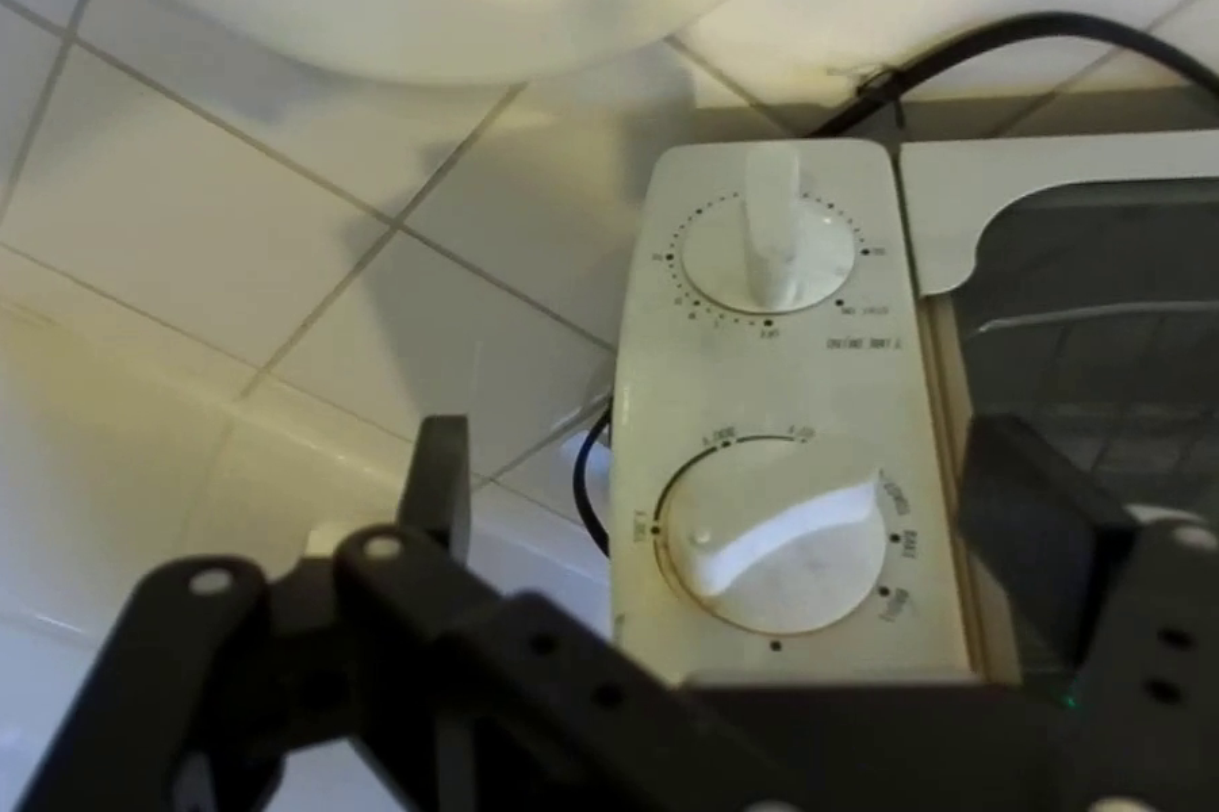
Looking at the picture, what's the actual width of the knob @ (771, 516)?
0.041 m or so.
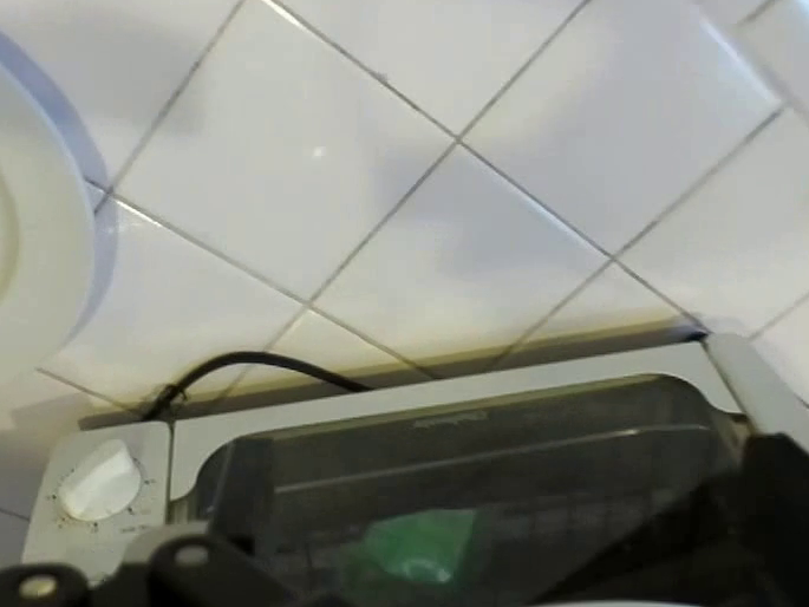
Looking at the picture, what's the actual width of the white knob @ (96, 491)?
0.040 m or so.
